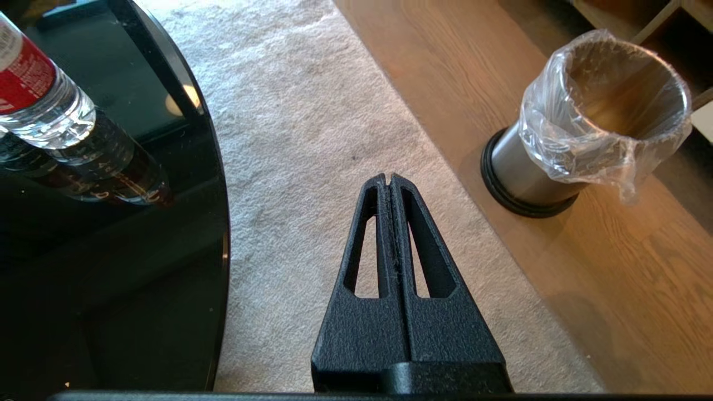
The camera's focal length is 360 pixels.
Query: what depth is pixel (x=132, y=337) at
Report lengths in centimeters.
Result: about 28.5 cm
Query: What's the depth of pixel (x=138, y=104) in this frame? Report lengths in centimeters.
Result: about 35.9 cm
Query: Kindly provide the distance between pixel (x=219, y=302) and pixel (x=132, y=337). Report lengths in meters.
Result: about 0.070 m
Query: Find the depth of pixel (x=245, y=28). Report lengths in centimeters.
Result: about 96.6 cm
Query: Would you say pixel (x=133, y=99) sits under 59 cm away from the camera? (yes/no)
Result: yes
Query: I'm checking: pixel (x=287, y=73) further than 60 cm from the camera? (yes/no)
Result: yes
